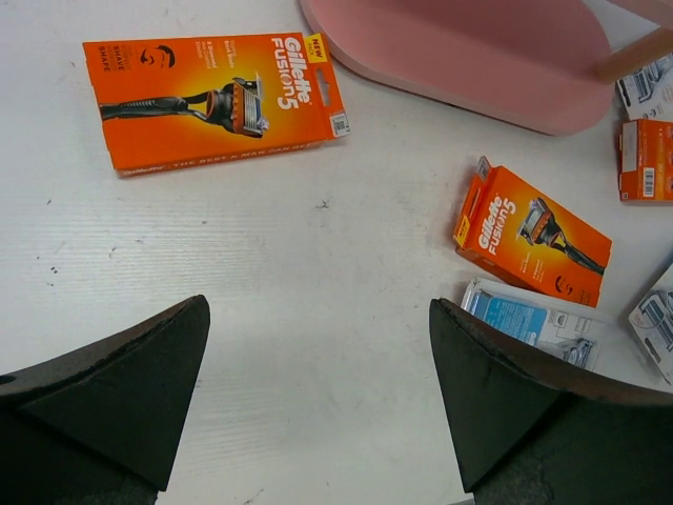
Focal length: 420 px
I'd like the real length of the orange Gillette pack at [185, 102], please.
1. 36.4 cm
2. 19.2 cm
2
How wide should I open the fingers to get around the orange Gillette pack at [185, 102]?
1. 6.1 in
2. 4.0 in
2
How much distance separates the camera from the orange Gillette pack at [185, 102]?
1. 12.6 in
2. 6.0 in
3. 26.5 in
1
